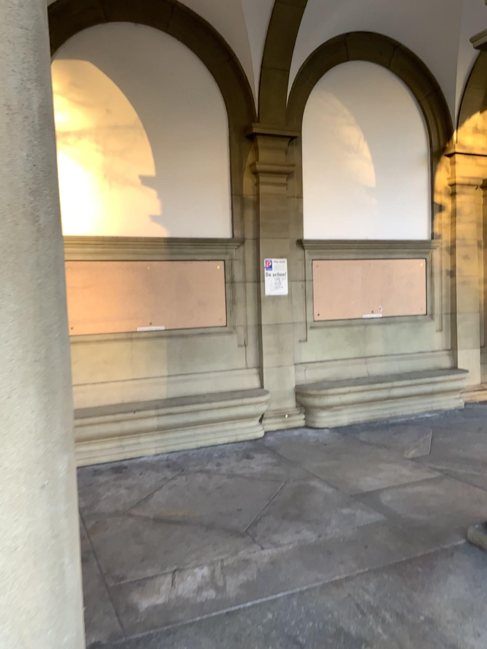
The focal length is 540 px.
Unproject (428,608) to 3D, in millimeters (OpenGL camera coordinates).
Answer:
(943, -1475, -2748)

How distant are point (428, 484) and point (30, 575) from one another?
378 centimetres

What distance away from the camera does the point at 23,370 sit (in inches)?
51.1

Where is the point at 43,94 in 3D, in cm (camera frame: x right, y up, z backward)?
(-50, 56, -135)

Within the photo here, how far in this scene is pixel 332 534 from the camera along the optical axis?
358 centimetres

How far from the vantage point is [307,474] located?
480 cm

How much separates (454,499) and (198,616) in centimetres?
226

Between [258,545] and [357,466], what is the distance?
1760 mm

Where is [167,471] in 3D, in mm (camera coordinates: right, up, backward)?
(-689, -1415, -4977)

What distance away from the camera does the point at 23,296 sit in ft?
4.27

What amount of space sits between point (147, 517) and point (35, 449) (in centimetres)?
284

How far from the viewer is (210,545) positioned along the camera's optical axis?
11.4 feet

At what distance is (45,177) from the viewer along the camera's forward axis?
135 cm

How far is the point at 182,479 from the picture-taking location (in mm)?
4750

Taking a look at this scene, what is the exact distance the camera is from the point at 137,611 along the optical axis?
9.14ft

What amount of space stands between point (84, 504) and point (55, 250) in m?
3.29

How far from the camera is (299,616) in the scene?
2.70 meters

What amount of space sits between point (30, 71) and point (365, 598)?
2821 mm
